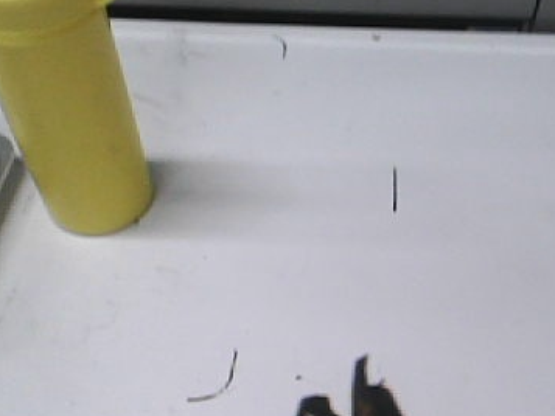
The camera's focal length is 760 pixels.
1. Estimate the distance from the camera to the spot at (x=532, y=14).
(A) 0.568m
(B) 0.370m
A
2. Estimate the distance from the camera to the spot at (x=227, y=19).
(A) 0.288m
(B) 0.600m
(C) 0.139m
B
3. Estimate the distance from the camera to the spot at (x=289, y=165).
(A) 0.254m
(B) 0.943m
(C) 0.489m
C
